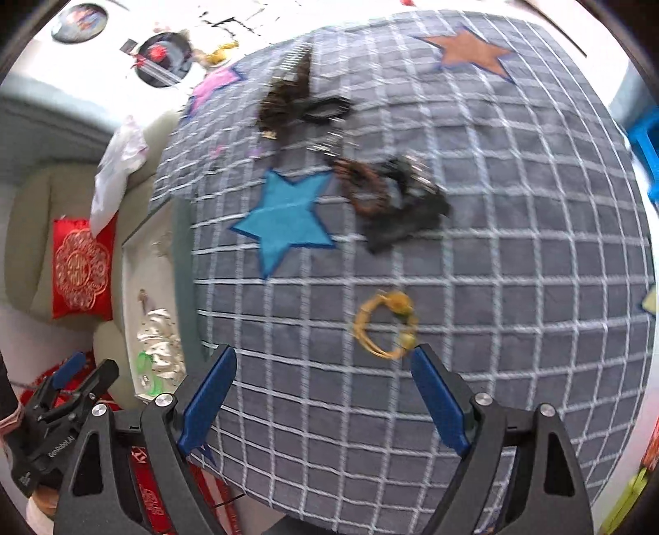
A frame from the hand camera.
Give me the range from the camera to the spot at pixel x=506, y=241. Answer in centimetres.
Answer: Estimated at 16.6 centimetres.
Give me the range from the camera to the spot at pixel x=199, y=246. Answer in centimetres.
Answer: Estimated at 30.5 centimetres.
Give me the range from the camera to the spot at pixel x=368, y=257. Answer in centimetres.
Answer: Estimated at 21.4 centimetres.
